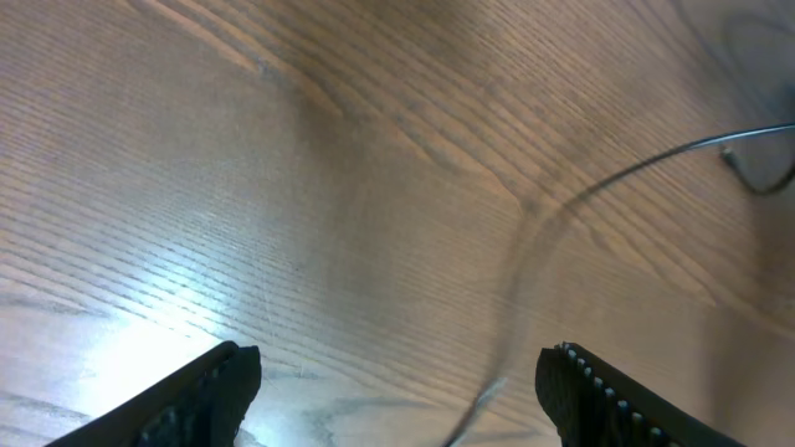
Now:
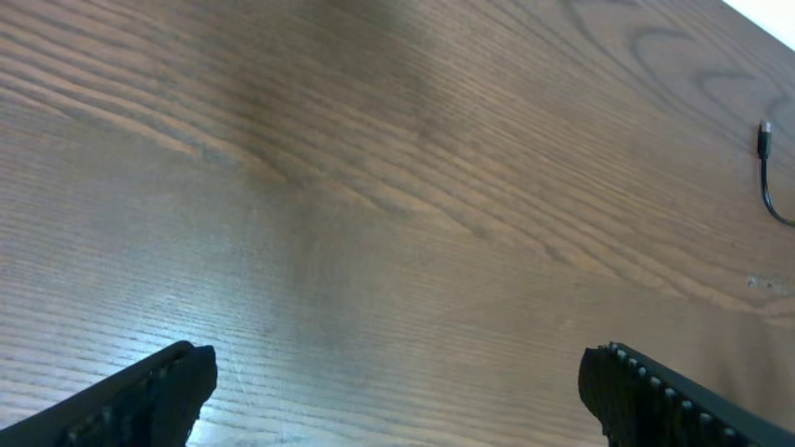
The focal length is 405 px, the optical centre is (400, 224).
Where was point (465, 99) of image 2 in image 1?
[538, 61]
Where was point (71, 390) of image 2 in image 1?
[106, 289]
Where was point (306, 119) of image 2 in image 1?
[372, 54]
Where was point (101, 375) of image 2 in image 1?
[135, 280]
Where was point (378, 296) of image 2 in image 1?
[415, 250]
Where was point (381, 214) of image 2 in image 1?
[433, 167]
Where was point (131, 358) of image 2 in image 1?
[166, 268]
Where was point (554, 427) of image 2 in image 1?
hidden
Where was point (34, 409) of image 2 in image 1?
[71, 300]
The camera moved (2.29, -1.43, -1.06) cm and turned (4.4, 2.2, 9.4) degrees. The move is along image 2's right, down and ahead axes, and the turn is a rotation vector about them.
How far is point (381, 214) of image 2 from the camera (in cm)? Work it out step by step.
Match in image 1: (433, 167)
Lens distortion: small
Corrected for the turn = (433, 167) rotated by (-4.4, -2.2, -9.4) degrees = (410, 195)
Parallax in x = 410 - 381 = 29 px
Pixels from centre = 410 - 400 = 10 px
Depth = (focal length * move right - pixels from centre * move ahead) / parallax = (405 * 2.29 - 10 * (-1.06)) / 29 = (927.45 - (-10.6)) / 29 = 938.05 / 29 = 32.3 cm
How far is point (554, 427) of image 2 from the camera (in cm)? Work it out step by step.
Match in image 1: hidden, so can't triangulate
Depth: about 38.5 cm
